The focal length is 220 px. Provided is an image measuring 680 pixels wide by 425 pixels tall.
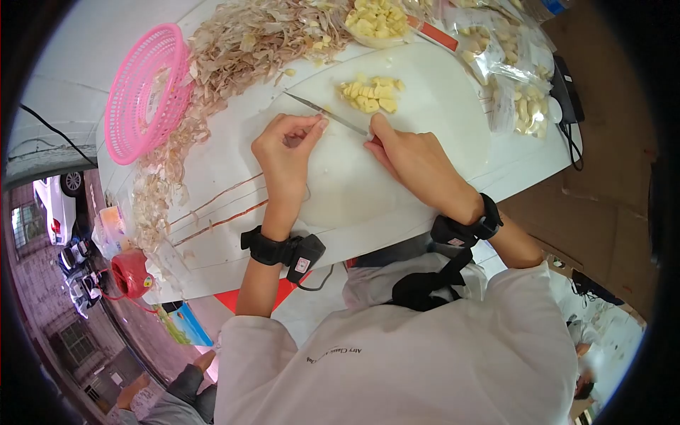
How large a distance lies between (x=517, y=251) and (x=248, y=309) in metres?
0.411

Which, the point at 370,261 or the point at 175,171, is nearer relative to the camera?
the point at 175,171

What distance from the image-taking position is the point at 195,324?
0.769 metres

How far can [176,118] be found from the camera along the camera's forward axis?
0.249 meters

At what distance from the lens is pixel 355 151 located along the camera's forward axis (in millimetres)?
268

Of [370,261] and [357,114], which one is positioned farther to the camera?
[370,261]

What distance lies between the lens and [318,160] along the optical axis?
0.279m

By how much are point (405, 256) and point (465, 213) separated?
23.5 cm

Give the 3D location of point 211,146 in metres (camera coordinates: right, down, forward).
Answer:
(-0.193, -0.104, 0.293)

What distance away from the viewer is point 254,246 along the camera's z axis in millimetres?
255

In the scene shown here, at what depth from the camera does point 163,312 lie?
79.2cm

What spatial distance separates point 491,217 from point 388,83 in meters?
0.207

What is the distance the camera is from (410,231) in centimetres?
28.8

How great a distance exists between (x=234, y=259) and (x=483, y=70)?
491 mm

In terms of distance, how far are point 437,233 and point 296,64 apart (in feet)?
0.992

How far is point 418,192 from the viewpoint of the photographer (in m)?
0.216

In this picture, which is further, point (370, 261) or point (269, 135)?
point (370, 261)

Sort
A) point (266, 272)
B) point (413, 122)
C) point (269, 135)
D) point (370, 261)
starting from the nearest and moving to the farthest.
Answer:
1. point (269, 135)
2. point (413, 122)
3. point (266, 272)
4. point (370, 261)

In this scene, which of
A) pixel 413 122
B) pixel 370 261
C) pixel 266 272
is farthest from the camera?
pixel 370 261

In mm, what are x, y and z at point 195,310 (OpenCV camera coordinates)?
(-931, 651, 1124)

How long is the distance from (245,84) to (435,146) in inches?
10.86

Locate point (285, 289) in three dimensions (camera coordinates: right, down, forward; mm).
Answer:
(-158, 247, 656)

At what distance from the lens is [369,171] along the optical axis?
271 millimetres
